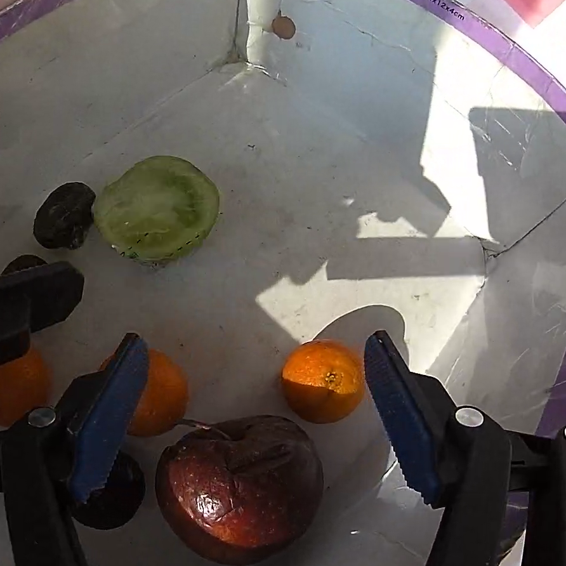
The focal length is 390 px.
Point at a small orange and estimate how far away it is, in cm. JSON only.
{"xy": [321, 374], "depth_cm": 15.9}
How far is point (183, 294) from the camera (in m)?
0.20
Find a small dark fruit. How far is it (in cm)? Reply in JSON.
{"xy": [64, 217], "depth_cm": 19.0}
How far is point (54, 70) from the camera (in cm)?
18.0
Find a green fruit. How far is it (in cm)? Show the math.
Pixel: (159, 211)
Edge pixels: (118, 250), (199, 169)
Size in the image = sqrt((199 - 118)**2 + (250 - 169)**2) = 115 px
Physical size ~ 5.9 cm
Distance from the camera = focal length * physical size / size in the image = 390 * 5.9 / 115 = 20.0 cm
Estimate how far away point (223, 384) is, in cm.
18.3
